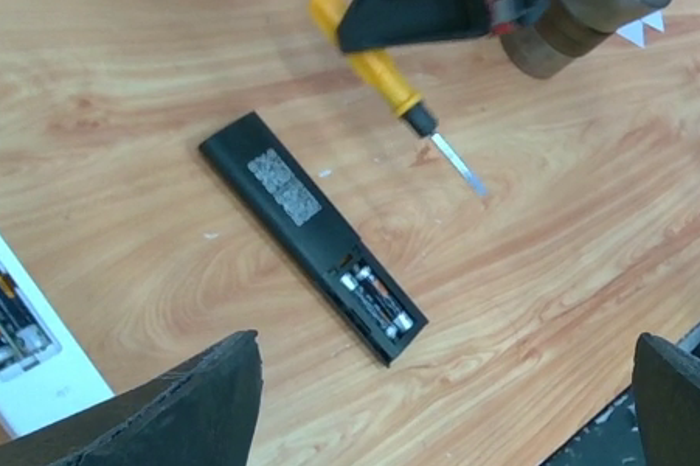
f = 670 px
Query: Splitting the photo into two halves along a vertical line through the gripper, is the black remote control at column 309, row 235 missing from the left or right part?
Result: right
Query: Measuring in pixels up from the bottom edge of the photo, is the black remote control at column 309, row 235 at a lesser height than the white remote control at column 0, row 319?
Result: no
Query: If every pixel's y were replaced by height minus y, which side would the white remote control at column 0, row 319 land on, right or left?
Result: left
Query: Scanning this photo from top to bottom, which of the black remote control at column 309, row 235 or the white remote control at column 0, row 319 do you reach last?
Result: the white remote control
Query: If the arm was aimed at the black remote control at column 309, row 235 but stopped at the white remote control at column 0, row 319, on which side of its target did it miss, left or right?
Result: left
